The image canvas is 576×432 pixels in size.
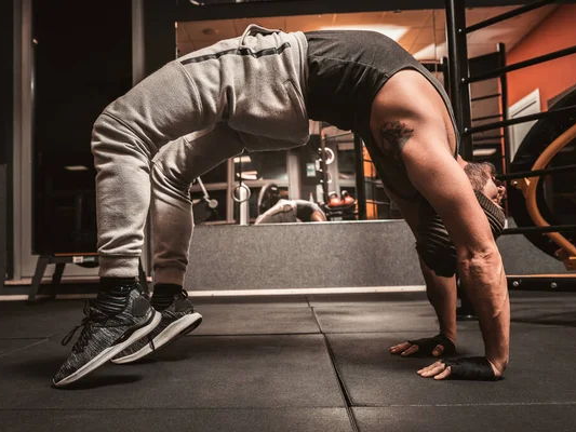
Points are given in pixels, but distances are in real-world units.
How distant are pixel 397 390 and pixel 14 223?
13.4 ft

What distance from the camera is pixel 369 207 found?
400 centimetres

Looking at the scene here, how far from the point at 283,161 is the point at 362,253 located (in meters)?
1.02

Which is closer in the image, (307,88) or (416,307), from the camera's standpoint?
(307,88)

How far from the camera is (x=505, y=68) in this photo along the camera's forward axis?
224 cm

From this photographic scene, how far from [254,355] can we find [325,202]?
262 centimetres

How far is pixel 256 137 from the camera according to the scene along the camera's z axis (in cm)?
149

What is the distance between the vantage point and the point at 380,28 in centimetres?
436

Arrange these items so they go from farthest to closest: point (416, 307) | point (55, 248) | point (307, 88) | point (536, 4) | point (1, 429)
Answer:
point (55, 248), point (416, 307), point (536, 4), point (307, 88), point (1, 429)

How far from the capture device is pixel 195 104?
4.13 feet

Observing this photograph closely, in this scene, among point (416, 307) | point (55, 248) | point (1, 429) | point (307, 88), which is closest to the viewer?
point (1, 429)

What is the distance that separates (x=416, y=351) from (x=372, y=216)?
2535 mm

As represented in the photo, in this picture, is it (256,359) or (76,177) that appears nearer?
(256,359)

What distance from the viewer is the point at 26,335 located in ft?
6.76

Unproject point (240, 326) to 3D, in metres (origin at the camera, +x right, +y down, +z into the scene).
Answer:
(-0.22, 0.51, 2.21)

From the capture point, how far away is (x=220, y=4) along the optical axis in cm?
429

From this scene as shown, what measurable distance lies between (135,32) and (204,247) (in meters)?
2.03

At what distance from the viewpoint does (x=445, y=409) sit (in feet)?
3.19

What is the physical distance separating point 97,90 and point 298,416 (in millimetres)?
4345

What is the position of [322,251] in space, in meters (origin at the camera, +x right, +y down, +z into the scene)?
(0.28, 0.29, 3.91)

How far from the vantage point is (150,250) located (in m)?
4.05

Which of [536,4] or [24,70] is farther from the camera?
[24,70]

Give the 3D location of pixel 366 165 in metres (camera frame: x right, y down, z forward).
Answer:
(0.68, -0.43, 4.14)
